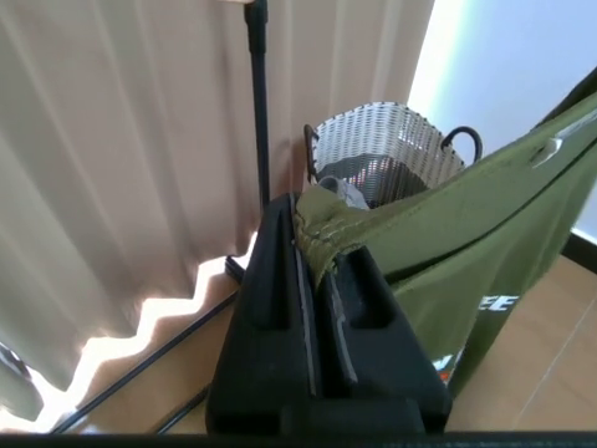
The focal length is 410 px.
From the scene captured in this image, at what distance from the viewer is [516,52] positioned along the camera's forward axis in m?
1.150

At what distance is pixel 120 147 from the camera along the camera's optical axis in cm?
74.3

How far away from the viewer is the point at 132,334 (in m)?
1.055

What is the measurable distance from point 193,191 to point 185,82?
27.5 cm

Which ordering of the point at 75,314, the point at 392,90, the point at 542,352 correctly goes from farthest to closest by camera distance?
the point at 392,90 → the point at 542,352 → the point at 75,314

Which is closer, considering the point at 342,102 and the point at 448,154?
the point at 448,154

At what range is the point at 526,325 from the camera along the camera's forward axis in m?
1.125

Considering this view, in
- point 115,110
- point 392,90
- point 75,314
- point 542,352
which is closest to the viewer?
point 115,110

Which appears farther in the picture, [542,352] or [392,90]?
[392,90]

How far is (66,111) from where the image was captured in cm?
67.6

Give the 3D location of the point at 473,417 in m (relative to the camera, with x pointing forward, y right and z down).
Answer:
(0.949, 0.397, 0.442)

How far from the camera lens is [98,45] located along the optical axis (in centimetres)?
60.8

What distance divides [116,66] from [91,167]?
0.728ft

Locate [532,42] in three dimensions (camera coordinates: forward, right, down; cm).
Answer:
(110.8, 61.7, -47.8)

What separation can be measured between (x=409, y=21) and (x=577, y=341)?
0.987 metres

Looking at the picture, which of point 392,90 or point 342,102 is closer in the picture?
point 342,102

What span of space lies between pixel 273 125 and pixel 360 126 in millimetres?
236

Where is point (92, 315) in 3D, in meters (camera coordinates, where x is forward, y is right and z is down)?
(0.944, -0.494, 0.219)

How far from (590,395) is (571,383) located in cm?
4.1

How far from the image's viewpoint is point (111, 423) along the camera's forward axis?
92.9 cm

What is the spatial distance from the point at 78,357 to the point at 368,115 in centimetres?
96.4

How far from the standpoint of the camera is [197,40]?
74.5 cm

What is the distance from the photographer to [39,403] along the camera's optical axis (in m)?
0.917
